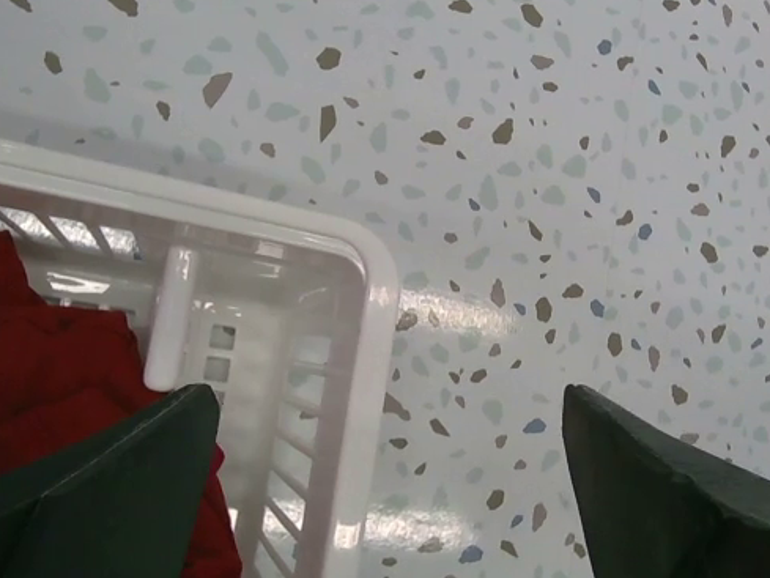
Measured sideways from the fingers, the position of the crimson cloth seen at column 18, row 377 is 17.1 centimeters left.
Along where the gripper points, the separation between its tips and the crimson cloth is 7.4 centimeters.
